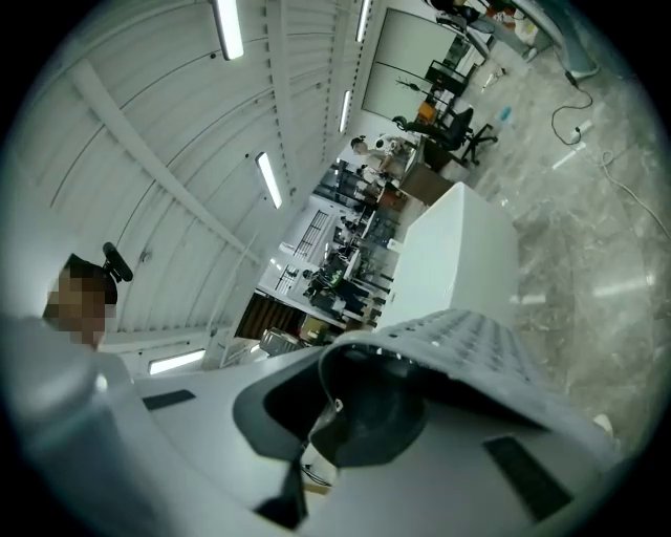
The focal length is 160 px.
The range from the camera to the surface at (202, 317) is 2.254 metres.
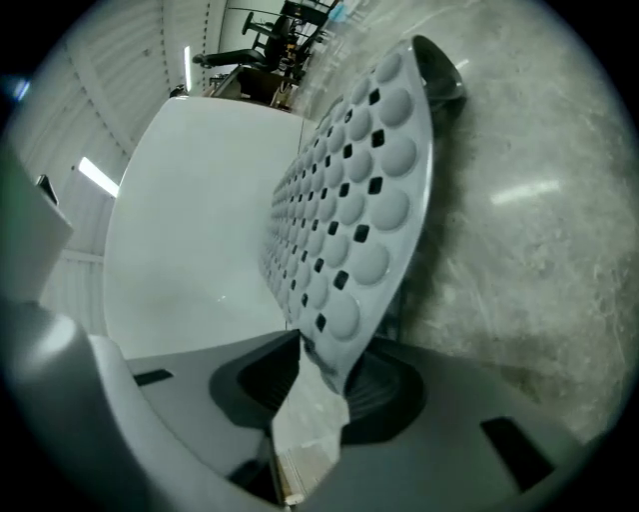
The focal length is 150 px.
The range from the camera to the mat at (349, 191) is 0.095 metres.
